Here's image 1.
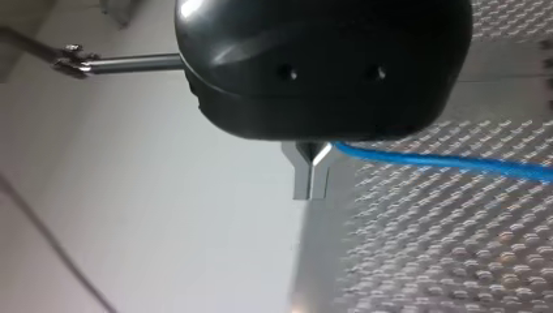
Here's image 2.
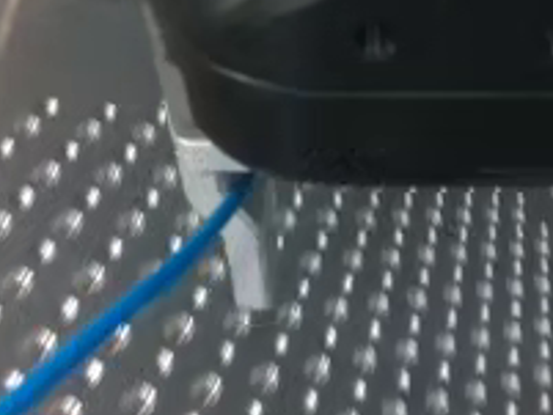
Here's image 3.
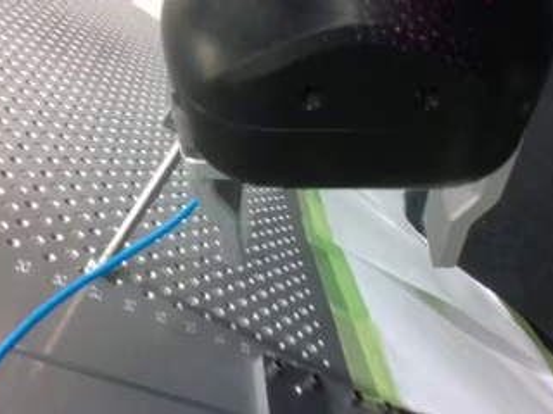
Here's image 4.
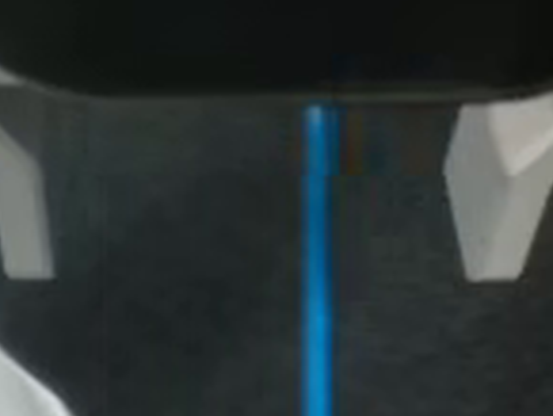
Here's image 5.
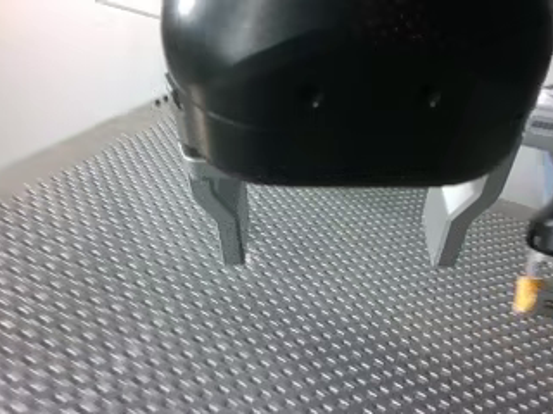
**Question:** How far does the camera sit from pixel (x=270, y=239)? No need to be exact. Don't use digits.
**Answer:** Twenty-four inches

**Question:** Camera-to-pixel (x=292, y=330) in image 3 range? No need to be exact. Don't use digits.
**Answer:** Fifteen inches

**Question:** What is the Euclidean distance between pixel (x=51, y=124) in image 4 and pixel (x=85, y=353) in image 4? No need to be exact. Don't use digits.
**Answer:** Seven inches

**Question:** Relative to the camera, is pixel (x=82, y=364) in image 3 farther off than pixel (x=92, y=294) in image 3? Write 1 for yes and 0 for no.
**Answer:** 0

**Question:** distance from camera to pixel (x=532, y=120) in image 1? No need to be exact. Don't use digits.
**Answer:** Sixteen inches

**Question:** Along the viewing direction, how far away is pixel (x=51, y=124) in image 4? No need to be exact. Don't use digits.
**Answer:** Thirty-six inches

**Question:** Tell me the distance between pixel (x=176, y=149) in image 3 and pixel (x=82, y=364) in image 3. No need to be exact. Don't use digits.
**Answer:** Five inches

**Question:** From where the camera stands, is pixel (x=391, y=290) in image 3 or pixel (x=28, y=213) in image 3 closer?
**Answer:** Pixel (x=28, y=213) in image 3

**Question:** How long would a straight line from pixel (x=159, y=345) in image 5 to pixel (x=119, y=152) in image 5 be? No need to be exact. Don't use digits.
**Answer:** Fourteen inches

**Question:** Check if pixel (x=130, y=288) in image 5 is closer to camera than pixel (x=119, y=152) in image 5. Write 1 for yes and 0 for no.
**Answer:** 1

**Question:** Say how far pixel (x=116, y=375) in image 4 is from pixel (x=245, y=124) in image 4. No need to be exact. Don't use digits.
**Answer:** Nine inches

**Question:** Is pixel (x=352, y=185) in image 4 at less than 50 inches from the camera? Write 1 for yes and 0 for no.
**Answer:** 1

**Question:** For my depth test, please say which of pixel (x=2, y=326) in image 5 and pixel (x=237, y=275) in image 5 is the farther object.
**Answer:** Pixel (x=237, y=275) in image 5

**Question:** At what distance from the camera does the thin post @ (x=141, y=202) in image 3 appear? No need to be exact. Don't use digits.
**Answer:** Twelve inches

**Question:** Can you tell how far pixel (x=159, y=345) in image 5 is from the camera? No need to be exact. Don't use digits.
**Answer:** Seventeen inches

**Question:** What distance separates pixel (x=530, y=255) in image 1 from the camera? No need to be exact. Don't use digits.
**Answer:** Fourteen inches

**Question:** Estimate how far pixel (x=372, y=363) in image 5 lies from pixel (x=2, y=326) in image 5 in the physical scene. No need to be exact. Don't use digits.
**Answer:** Twelve inches

